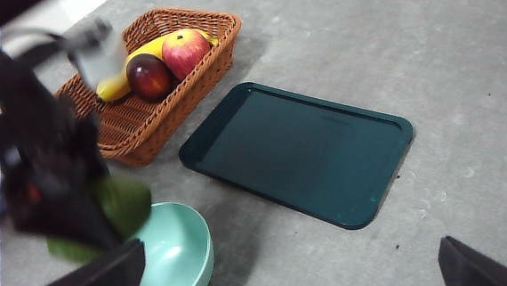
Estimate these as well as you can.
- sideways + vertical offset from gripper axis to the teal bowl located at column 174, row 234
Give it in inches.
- left by 5 inches, then down by 6 inches
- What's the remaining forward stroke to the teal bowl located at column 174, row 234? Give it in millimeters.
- about 262 millimeters
